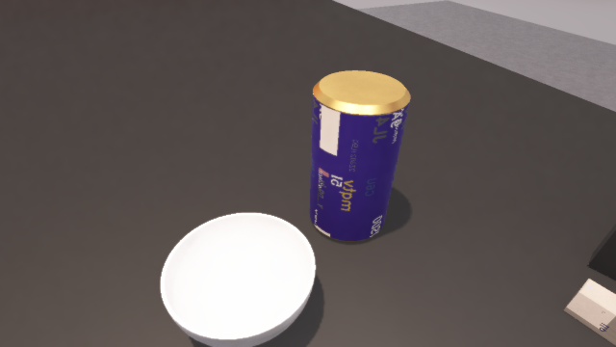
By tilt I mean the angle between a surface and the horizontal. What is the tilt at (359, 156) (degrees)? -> 90 degrees
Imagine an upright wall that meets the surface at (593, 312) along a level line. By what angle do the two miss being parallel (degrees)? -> 0 degrees
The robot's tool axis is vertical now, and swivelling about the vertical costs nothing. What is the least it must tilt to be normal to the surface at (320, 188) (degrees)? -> 90 degrees
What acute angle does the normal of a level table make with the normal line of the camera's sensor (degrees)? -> 53 degrees
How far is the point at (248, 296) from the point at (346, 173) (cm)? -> 10.9 centimeters
